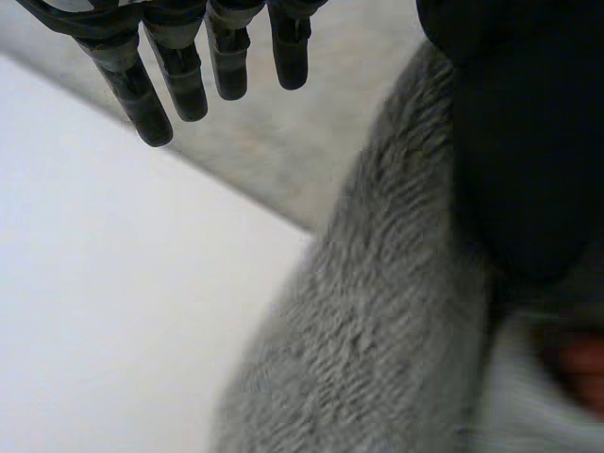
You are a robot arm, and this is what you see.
Question: I'd like the distance from the camera to point <153, 287>. Report lengths in millimetres. No need to be exact. Use a full sentence.
Answer: In this image, the depth of point <153, 287> is roughly 627 millimeters.

Question: how far away is point <33, 58> from the camera in this shot
Report lengths in millimetres. No need to be exact. Use a full sentence.
Answer: The distance from the camera to point <33, 58> comes out to 587 millimeters.

Question: Judging from the image, how far is point <74, 88> from point <33, 58>, in millimetres? No need to be exact. Use a full sentence.
Answer: The distance separating point <74, 88> and point <33, 58> is roughly 79 millimeters.

Question: What depth would a depth sensor at the camera report for point <74, 88>, in millimetres? No need to be exact. Use a full sentence.
Answer: Point <74, 88> has a depth from the camera of 588 millimeters.

Question: Point <68, 149> closer than 1000 millimeters to the lens? Answer yes or no.
Answer: Yes

Question: Along the viewing direction, how far away is point <145, 193>, in millimetres? No need to be exact. Use a full sentence.
Answer: The distance between the lens and point <145, 193> is 588 millimeters.

Question: Find the distance between point <136, 342> and the camera. Report lengths in millimetres. No need to be exact. Use a full sentence.
Answer: Point <136, 342> lies at roughly 660 millimeters from the camera.

Question: Tell me the distance from the viewpoint to point <103, 426>. Report lengths in millimetres. No need to be exact. Use a full sentence.
Answer: Seen from the camera, point <103, 426> lies at a depth of 719 millimeters.

